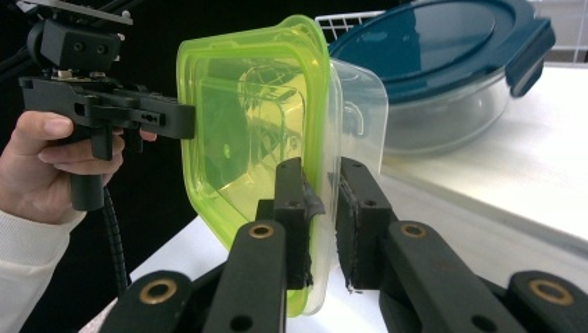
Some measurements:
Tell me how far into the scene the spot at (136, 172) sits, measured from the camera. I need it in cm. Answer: 118.8
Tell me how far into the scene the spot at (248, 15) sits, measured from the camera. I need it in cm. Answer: 130.0
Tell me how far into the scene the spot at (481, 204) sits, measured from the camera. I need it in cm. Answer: 18.6
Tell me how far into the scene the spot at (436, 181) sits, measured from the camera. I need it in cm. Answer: 20.8
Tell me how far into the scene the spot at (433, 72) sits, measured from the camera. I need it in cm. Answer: 18.6
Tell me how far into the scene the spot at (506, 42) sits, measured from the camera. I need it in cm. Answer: 17.4
